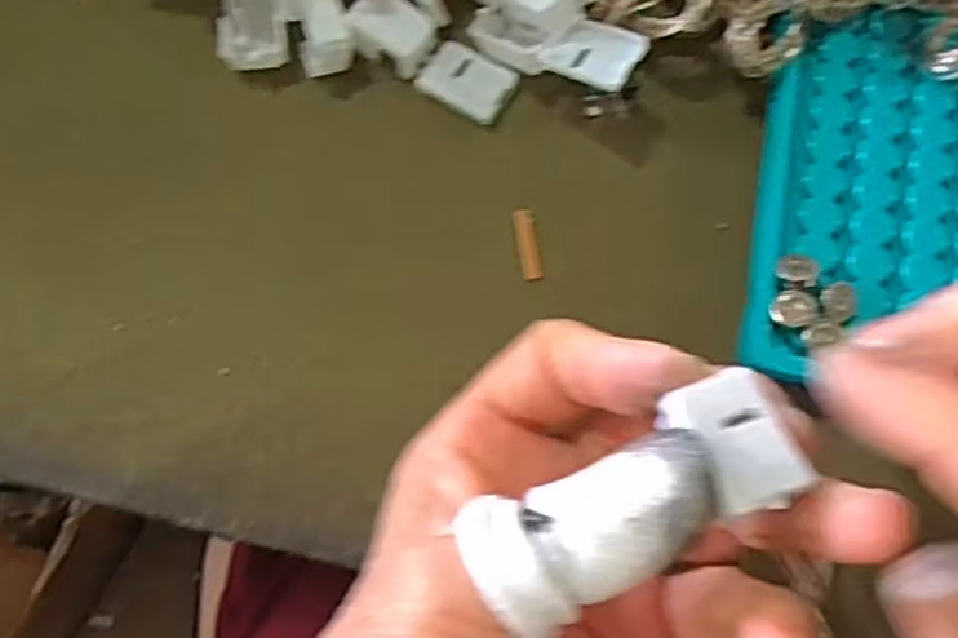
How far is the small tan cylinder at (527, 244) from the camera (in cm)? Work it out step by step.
Edge pixels: (521, 209), (534, 281)
True span ≈ 2.2 cm
Span in the image = √((534 − 521)² + (281 − 209)²) = 73 px
Focal length ≈ 860 px
Depth = focal length × true span ÷ span in the image = 860 × 2.2 ÷ 73 = 25.9 cm
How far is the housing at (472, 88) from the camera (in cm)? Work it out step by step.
Edge pixels: (428, 60), (507, 102)
True span ≈ 2.9 cm
Span in the image = √((507 − 428)² + (102 − 60)²) = 89 px
Depth = focal length × true span ÷ span in the image = 860 × 2.9 ÷ 89 = 28.0 cm
